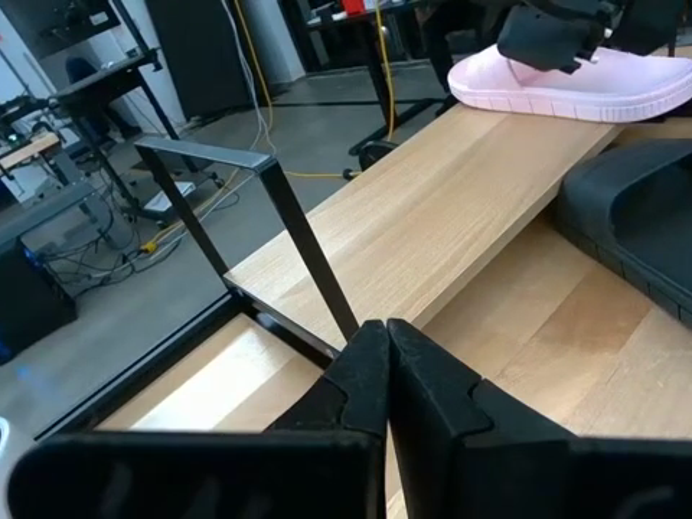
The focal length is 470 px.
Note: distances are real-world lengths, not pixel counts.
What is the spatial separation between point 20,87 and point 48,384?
268.9cm

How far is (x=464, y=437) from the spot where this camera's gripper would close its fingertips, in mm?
53

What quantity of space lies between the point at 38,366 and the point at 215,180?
1772 millimetres

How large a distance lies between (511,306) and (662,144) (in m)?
0.145

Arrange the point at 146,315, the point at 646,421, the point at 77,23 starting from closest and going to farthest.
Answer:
the point at 646,421 < the point at 146,315 < the point at 77,23

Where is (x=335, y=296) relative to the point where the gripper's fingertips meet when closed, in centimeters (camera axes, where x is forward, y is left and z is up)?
(13.3, 1.3, 0.1)

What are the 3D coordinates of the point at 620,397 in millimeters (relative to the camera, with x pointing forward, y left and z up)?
(254, -148, -74)

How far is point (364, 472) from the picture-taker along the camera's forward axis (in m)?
0.034

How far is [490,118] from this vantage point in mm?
485

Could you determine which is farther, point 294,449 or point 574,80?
point 574,80

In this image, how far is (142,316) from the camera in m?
2.293

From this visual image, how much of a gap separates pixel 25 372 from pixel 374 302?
2.555 metres

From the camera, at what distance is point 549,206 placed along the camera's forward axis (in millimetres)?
388

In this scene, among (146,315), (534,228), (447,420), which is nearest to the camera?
(447,420)

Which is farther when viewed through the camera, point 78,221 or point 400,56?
point 400,56

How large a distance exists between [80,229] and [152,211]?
1.572 ft

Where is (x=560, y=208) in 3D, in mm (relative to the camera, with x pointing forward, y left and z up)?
(361, -164, 39)

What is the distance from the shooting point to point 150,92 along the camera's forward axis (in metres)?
3.179

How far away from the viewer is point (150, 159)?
356 millimetres

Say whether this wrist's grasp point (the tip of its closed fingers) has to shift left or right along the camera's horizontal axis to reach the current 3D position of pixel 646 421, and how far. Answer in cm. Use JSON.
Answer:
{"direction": "right", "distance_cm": 14.6}

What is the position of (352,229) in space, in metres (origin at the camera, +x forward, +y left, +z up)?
(0.402, -0.005, 0.025)

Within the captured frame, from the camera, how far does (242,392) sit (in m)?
0.355

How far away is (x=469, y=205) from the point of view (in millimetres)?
369

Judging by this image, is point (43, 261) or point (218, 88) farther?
point (218, 88)

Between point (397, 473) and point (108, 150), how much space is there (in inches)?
162.66

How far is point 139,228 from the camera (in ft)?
10.707

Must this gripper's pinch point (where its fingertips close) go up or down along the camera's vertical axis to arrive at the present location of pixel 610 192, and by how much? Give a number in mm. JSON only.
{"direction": "up", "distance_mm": 63}
